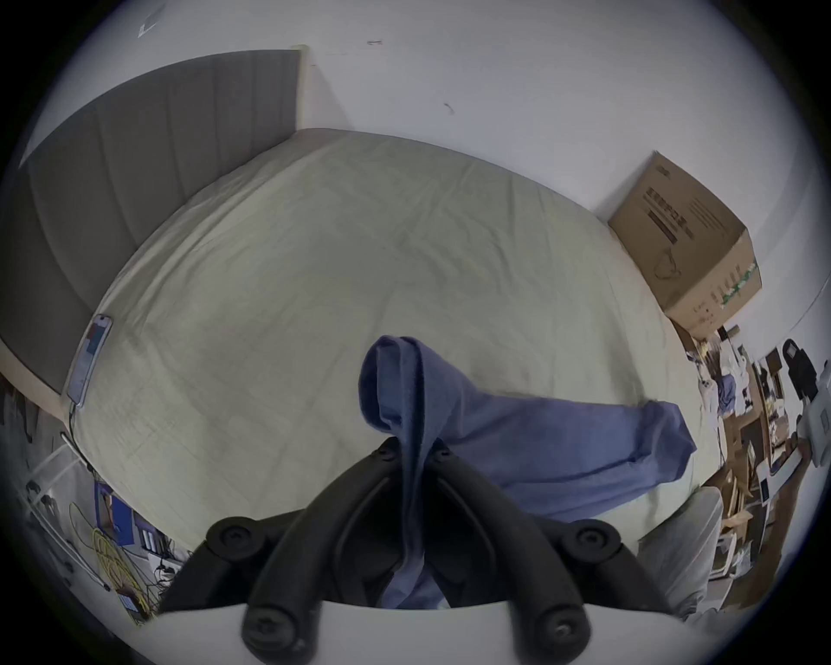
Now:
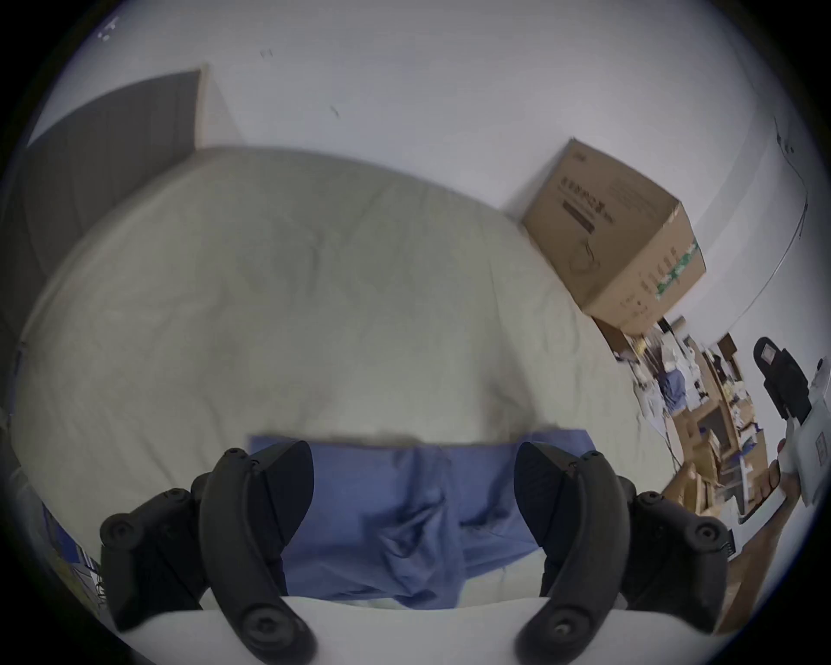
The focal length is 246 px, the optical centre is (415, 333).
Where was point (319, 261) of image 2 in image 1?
[502, 254]
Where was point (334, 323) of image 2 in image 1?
[534, 309]
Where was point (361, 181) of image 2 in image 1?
[488, 178]
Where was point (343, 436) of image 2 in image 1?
[561, 395]
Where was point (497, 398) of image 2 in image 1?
[628, 375]
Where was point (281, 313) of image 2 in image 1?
[496, 296]
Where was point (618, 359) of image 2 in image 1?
[689, 357]
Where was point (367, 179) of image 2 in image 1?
[490, 175]
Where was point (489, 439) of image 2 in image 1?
[628, 403]
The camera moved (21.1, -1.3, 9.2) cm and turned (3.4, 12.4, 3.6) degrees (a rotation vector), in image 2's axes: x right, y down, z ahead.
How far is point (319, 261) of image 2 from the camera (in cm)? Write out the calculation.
Same point in image 1: (502, 254)
Lens distortion: too large to triangulate
Depth by eye: about 36.4 cm
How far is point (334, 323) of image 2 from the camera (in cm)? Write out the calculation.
Same point in image 1: (534, 309)
Lens distortion: too large to triangulate
Depth by eye: about 30.7 cm
